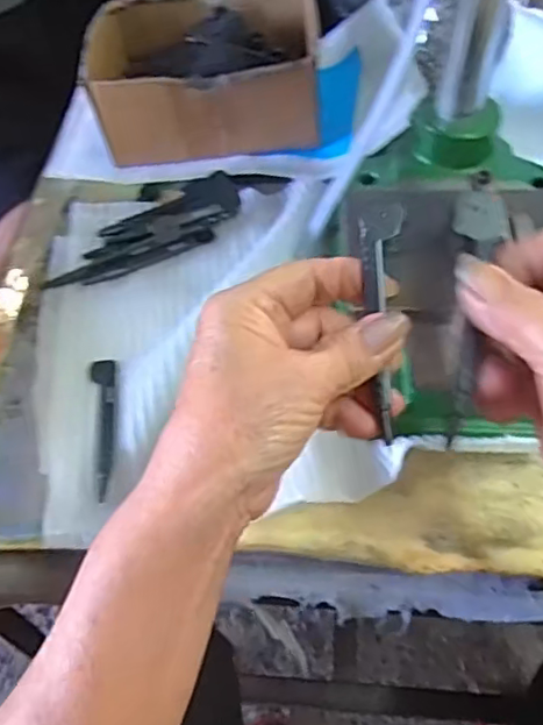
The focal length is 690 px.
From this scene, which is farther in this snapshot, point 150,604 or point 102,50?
point 102,50

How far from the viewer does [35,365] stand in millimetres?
421

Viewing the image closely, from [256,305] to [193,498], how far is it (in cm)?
7.6

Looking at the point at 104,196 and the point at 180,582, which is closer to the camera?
the point at 180,582

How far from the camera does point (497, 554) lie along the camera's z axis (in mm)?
339

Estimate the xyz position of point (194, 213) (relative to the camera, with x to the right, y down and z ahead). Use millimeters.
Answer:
(-52, -101, 480)

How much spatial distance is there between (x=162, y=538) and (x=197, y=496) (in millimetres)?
18

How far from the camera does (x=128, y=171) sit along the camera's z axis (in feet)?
1.712

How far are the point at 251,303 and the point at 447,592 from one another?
19.5 cm

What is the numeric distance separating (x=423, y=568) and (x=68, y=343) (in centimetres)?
24.8

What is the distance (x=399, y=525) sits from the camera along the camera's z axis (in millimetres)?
360

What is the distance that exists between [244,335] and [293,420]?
36 mm

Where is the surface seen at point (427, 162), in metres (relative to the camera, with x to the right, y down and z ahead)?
(0.107, -0.136, 0.479)

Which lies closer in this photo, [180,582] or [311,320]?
[180,582]

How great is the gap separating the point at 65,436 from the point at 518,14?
0.412 meters

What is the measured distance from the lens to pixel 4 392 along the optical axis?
16.18 inches

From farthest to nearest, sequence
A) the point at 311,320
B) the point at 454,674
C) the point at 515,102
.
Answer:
the point at 454,674
the point at 515,102
the point at 311,320

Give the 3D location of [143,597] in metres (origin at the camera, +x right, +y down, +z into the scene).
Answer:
(-0.042, 0.077, 0.225)

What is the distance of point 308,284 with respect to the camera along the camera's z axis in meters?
0.275

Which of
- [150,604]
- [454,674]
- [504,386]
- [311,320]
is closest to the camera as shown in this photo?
[150,604]

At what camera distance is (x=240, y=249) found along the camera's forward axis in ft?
1.562

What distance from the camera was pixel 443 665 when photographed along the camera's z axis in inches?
32.11

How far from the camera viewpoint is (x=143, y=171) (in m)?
0.522
